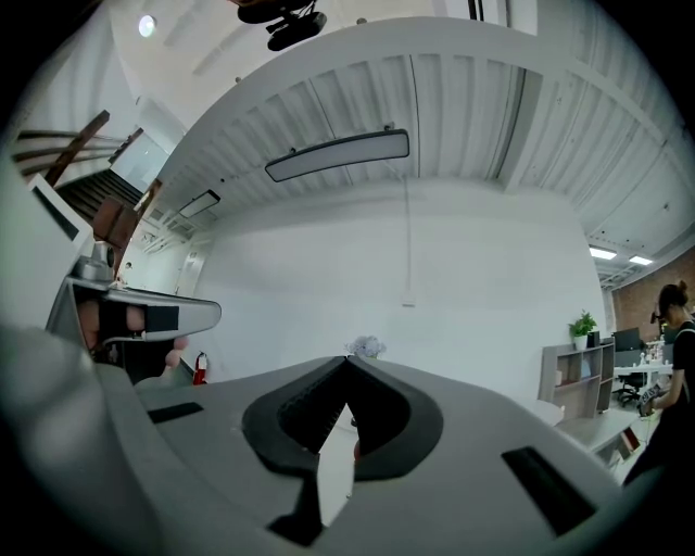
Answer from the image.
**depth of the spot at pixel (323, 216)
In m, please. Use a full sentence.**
Measured from the camera, the spot at pixel (323, 216) is 1.68 m away.

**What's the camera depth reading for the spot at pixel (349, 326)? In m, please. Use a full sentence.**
The depth of the spot at pixel (349, 326) is 1.17 m.

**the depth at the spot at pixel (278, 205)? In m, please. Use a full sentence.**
Relative to the camera, the spot at pixel (278, 205) sits at a depth of 2.02 m.

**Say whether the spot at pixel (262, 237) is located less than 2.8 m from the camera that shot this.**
yes

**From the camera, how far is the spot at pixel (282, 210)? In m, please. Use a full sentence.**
Seen from the camera, the spot at pixel (282, 210) lies at a depth of 1.96 m.

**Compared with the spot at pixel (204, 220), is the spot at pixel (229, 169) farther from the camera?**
no

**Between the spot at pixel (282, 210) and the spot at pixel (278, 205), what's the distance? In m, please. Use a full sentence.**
The actual distance between the spot at pixel (282, 210) and the spot at pixel (278, 205) is close to 0.16 m.

